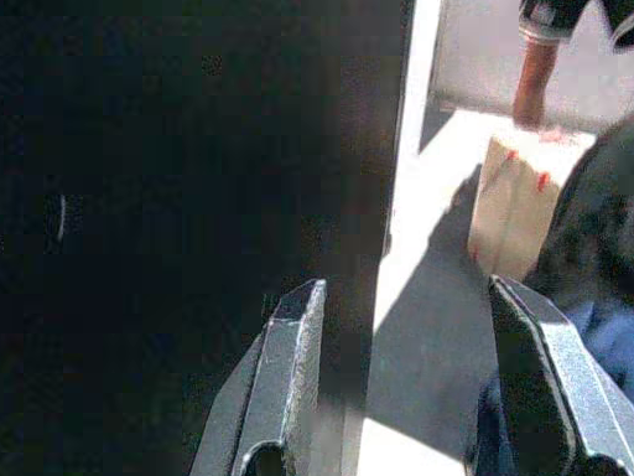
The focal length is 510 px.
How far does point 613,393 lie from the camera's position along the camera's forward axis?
7.0 cm

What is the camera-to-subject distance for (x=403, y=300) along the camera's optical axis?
1147 millimetres

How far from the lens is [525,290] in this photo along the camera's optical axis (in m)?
0.096

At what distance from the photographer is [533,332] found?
0.082m

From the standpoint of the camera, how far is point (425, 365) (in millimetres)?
1019

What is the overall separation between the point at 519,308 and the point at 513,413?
0.063 feet

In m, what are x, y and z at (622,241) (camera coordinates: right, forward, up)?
(0.172, 0.274, -0.002)

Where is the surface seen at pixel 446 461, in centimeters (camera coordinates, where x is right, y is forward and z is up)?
(22.6, 87.1, -39.1)

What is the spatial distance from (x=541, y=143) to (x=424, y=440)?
66.6cm

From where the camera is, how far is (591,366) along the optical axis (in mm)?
75

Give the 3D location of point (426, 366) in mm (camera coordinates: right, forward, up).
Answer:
(224, 1020, -262)

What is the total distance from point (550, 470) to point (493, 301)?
0.126 feet

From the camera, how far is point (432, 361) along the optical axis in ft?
3.388

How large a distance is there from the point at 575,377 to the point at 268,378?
0.151ft

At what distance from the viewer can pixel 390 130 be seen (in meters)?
0.423

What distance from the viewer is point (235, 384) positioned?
8.0 cm
